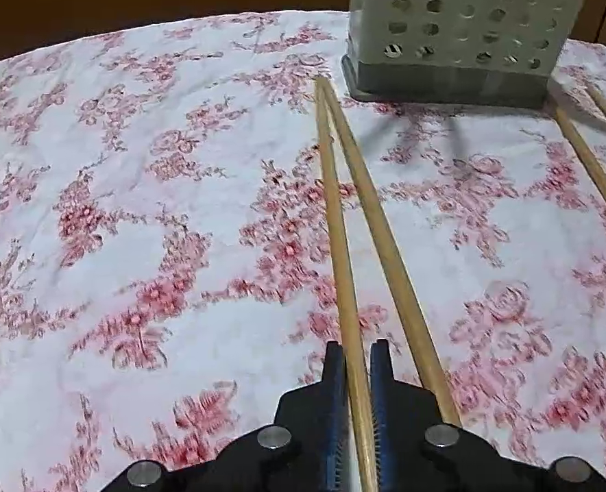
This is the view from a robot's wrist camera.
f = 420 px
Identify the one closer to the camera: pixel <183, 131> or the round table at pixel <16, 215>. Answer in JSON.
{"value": "round table at pixel <16, 215>"}
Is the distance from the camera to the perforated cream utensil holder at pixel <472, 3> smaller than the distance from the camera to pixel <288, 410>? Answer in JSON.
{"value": false}
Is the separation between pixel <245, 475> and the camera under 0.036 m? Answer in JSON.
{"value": false}
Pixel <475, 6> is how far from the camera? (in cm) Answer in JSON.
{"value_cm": 18.3}
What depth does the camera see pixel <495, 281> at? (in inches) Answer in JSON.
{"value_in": 5.9}
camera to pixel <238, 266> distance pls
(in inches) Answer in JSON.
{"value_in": 6.2}
